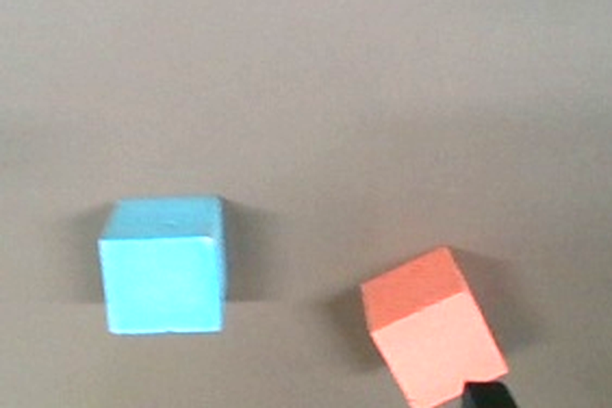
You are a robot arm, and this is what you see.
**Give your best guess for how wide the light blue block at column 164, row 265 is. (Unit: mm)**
Around 69 mm.

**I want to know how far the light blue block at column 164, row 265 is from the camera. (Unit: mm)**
Around 468 mm.

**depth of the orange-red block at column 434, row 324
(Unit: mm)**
Around 479 mm.

